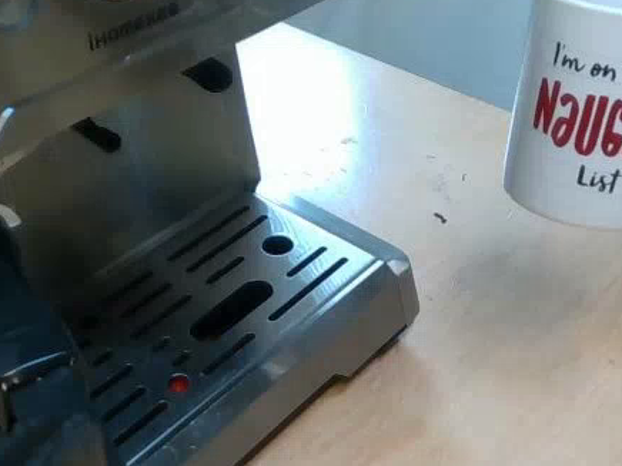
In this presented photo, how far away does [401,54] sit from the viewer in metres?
1.664

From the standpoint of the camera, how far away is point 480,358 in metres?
0.514

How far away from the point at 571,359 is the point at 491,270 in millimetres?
90

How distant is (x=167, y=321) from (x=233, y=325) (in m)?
0.035

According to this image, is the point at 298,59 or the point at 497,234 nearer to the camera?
the point at 497,234

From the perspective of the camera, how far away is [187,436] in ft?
1.329

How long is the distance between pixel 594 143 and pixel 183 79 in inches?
8.63

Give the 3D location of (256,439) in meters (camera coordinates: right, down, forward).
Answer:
(-0.028, 0.106, 0.438)

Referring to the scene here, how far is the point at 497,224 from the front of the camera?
0.616m

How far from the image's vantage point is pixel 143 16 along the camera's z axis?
11.61 inches

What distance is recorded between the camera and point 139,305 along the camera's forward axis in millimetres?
471

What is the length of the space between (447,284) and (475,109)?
0.230 m

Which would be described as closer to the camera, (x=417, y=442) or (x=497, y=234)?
(x=417, y=442)

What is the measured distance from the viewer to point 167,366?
436 mm

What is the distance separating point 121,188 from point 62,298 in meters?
0.067

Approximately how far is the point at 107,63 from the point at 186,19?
36 millimetres

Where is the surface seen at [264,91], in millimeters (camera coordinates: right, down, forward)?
(-40, -122, 761)

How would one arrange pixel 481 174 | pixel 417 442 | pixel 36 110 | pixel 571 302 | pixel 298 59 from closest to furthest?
pixel 36 110, pixel 417 442, pixel 571 302, pixel 481 174, pixel 298 59

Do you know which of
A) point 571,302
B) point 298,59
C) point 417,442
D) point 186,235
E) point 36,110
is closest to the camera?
point 36,110

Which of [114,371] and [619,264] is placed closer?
[114,371]

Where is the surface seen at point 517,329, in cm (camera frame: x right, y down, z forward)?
(12.8, 6.0, 53.2)

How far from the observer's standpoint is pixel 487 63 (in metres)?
1.560

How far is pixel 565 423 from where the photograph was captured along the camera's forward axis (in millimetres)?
475
